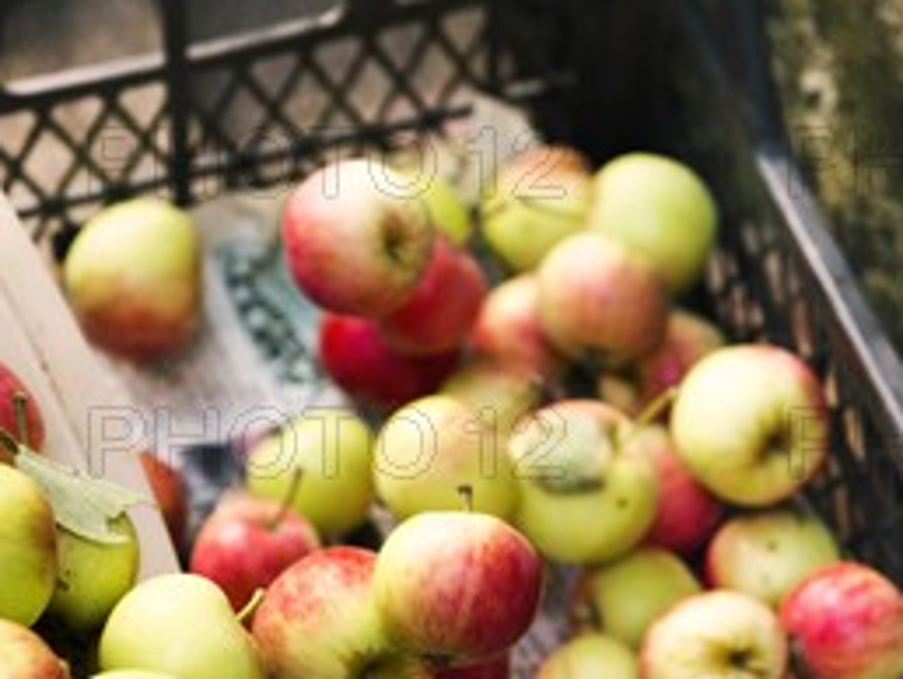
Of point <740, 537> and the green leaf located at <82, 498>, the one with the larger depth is point <740, 537>.
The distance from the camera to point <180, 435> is 1.40 metres.
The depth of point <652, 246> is 1.40 metres.
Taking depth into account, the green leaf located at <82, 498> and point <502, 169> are 0.39 metres apart.
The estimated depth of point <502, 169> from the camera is 1.46 metres.
